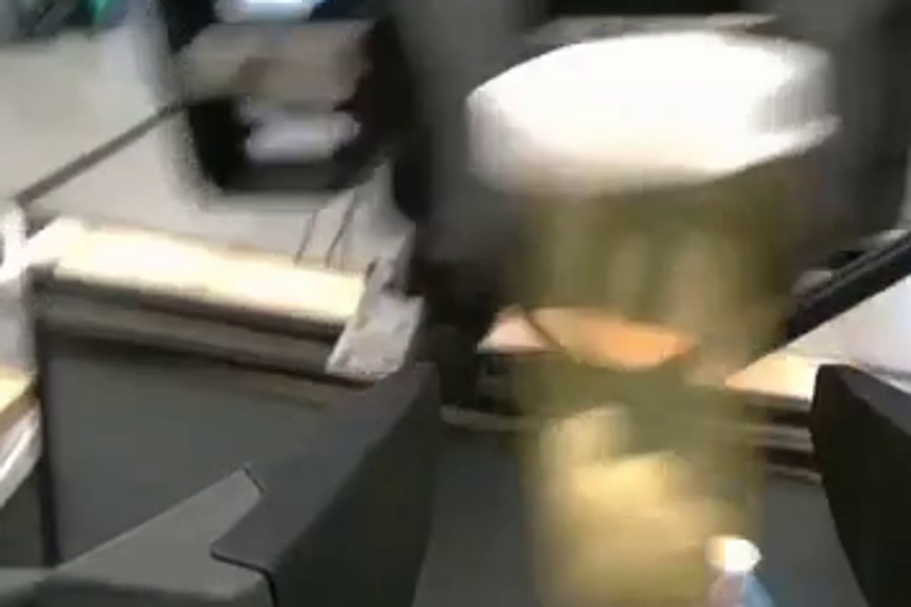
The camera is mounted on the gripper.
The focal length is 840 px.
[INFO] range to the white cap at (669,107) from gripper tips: 5 cm
